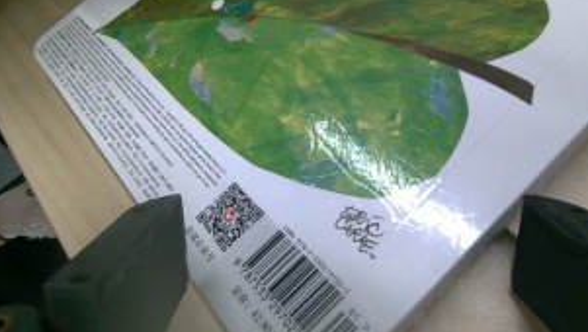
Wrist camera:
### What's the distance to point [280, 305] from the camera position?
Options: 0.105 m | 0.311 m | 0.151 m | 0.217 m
0.105 m

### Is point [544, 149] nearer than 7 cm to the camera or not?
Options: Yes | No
No

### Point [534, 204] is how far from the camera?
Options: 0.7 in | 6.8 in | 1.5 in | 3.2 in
3.2 in

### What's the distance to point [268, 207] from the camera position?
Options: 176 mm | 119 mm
119 mm

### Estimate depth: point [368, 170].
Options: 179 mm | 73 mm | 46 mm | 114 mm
114 mm

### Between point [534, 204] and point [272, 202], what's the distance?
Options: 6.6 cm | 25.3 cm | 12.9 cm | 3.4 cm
6.6 cm

